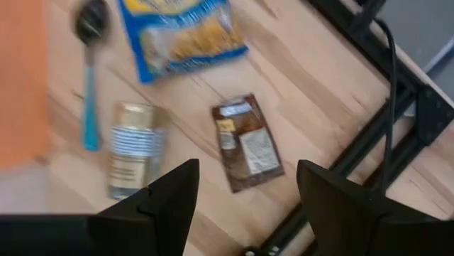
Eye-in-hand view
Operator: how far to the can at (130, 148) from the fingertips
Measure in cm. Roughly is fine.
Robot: ~19 cm
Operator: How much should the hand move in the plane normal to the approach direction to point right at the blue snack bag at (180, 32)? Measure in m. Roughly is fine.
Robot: Left 0.06 m and up 0.07 m
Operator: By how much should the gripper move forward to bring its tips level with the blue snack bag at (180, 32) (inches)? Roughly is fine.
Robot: ~7 in
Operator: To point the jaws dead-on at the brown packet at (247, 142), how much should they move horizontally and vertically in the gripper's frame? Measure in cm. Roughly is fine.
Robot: Right 2 cm and down 7 cm
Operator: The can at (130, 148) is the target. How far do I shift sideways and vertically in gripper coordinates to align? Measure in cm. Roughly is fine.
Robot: Left 12 cm and down 6 cm
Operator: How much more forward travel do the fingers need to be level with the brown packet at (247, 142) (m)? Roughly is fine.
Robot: ~0.19 m
